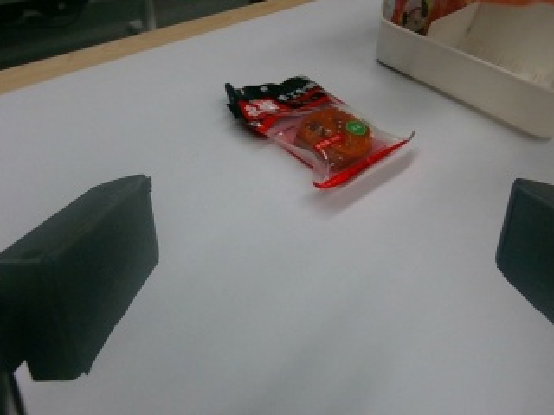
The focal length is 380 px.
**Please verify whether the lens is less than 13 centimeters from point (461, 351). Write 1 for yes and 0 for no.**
0

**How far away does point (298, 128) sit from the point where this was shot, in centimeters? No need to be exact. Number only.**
31

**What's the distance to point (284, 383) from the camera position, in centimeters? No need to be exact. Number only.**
19

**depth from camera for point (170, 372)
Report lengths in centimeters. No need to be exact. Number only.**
19

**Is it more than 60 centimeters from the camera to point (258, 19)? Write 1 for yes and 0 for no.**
0

